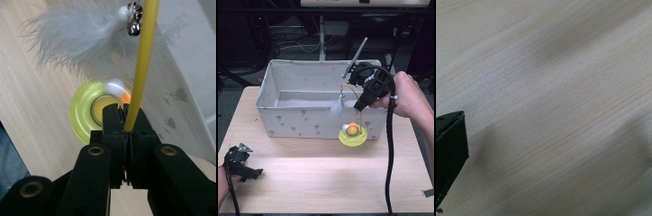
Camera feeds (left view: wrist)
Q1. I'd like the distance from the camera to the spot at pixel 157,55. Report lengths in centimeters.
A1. 24.4 cm.

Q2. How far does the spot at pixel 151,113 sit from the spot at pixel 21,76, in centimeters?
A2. approx 27.1 cm

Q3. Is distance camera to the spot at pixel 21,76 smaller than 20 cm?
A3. no

